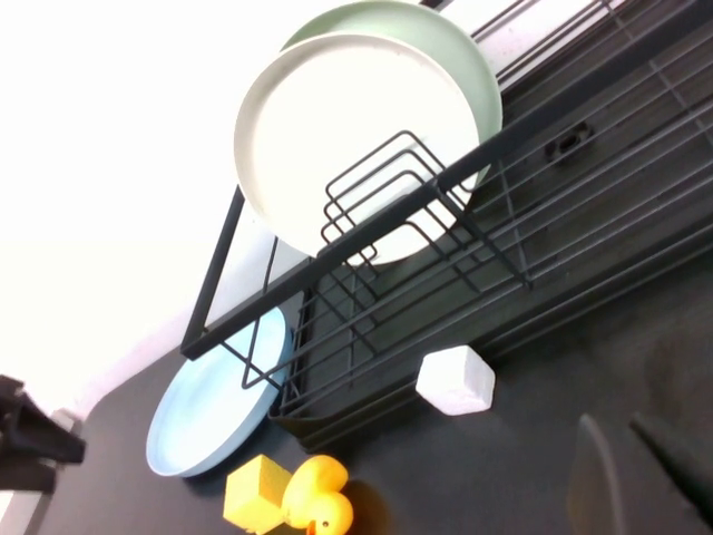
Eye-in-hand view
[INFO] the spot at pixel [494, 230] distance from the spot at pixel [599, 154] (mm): 91
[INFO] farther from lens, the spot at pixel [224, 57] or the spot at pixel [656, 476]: spot at pixel [224, 57]
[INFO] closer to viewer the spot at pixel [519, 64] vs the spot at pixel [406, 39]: spot at pixel [406, 39]
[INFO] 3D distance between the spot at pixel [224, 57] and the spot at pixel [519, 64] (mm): 282
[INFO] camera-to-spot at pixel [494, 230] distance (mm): 512
